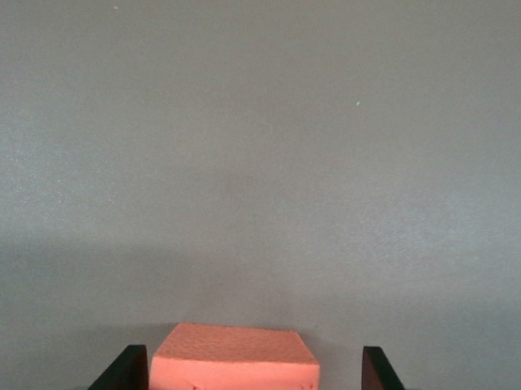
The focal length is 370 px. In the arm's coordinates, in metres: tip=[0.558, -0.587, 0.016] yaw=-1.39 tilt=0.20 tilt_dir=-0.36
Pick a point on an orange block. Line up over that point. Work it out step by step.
Orange block: pixel (233, 389)
Spot straight below the gripper: (254, 367)
Offset right in the image ≈ -0.009 m
Offset up in the image ≈ 0.003 m
Image right, in the arm's axes = (cos(yaw), sin(yaw)) = (cos(-1.39), sin(-1.39)) = (0.180, -0.984)
Image up, in the arm's axes = (-sin(yaw), cos(yaw)) = (0.984, 0.180)
Move = offset right * image right + offset up * image up = -0.009 * (0.180, -0.984) + 0.003 * (0.984, 0.180) = (0.001, 0.009) m
Goal = tip + move = (0.558, -0.587) + (0.001, 0.009) = (0.559, -0.578) m
Distance to move = sqrt(0.001^2 + 0.009^2) = 0.009 m
Already lined up (within 0.02 m)? 0.009 < 0.02, so yes
